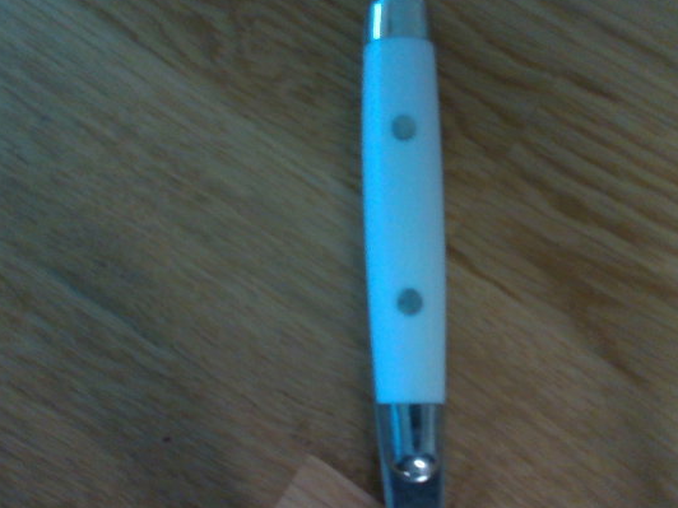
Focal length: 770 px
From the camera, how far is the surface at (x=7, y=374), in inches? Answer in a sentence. Its depth is about 6.2 in.
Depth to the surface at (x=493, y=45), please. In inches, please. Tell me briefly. Maybe 6.8 in.
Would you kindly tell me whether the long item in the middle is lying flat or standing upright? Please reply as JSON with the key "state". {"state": "lying flat"}
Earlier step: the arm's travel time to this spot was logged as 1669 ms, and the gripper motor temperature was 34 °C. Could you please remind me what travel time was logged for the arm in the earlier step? The logged travel time was 1669 ms.
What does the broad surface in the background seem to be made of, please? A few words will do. Wood, with visible grain
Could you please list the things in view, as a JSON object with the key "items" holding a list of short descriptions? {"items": ["white handle with two round rivets and shiny metal ends", "brown wood-grain surface", "corner of a light brown piece at the bottom edge"]}
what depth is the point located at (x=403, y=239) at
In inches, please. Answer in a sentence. It's roughly 6.0 in from the lens.
